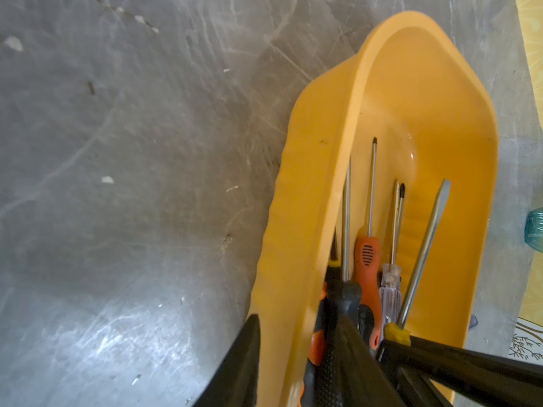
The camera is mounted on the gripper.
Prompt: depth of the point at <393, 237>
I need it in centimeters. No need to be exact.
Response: 20

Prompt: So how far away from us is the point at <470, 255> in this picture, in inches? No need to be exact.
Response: 7

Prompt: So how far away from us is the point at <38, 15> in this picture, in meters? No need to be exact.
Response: 0.09

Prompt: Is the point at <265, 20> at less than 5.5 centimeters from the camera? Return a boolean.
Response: false

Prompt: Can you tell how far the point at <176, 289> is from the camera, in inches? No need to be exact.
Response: 5

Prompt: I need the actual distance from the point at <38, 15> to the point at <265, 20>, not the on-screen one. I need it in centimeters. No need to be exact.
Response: 9

